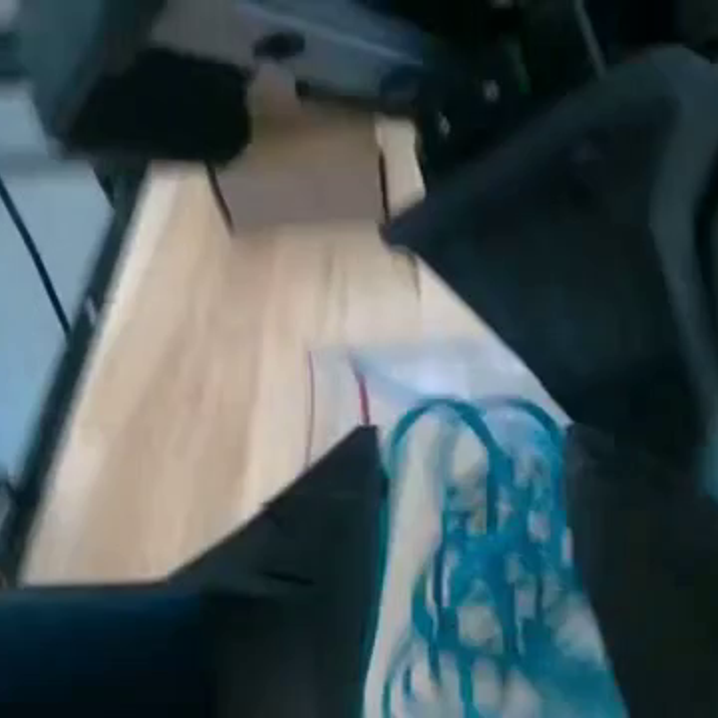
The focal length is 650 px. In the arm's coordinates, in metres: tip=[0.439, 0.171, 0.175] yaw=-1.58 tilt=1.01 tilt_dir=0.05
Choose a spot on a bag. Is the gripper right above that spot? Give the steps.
Bag: at (481, 507)
Spot straight below the gripper: (486, 683)
Error right in the picture ≈ 0.001 m
Error up in the picture ≈ 0.070 m
Picture right, in the arm's axes = (cos(yaw), sin(yaw)) = (cos(-1.58), sin(-1.58)) = (-0.009, -1.000)
Picture up, in the arm's axes = (-sin(yaw), cos(yaw)) = (1.000, -0.009)
Move = error right × picture right + error up × picture up = 0.001 × (-0.009, -1.000) + 0.070 × (1.000, -0.009) = (0.070, -0.002) m
Target = tip + move = (0.439, 0.171) + (0.070, -0.002) = (0.509, 0.169) m
Distance to move = √(0.070² + (-0.002)²) = 0.070 m
Lined up (within 0.02 m)? 0.070 ≥ 0.02, so no
